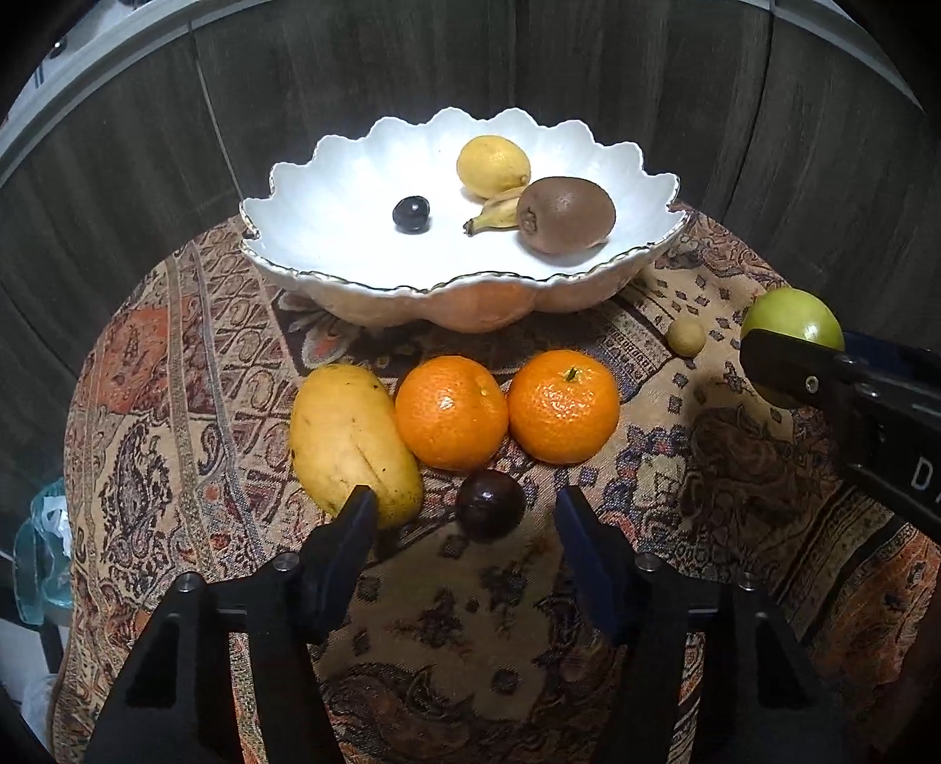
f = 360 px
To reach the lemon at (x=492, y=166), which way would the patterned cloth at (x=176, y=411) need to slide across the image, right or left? right
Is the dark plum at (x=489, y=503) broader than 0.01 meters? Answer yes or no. yes
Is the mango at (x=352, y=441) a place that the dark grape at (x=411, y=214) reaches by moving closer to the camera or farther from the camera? closer
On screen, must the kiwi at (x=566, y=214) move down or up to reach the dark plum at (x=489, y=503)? down
